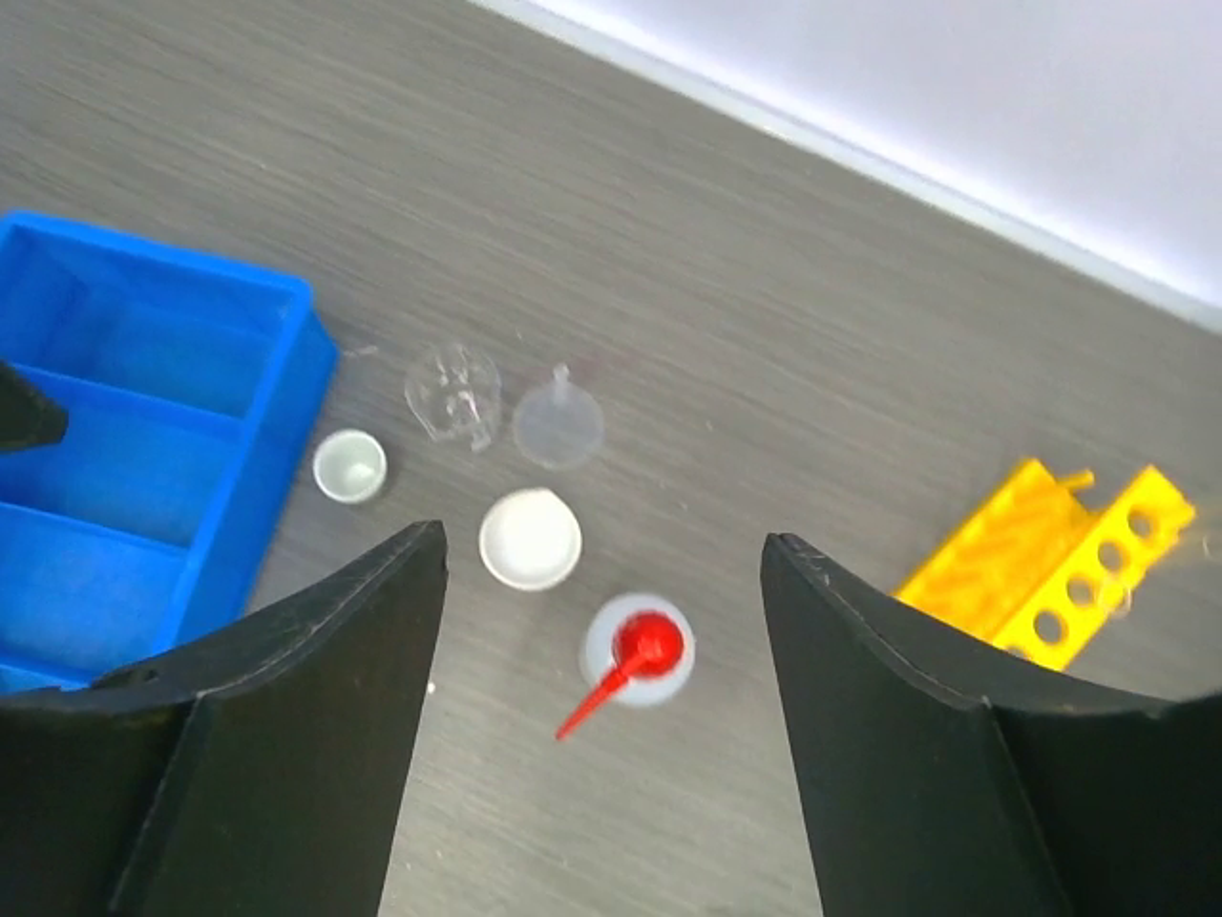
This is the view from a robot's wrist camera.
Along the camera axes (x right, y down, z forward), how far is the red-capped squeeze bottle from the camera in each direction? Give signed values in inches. (0.5, 3.5, 13.8)
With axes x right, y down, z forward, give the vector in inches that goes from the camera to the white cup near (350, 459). (-6.8, 0.0, 19.4)
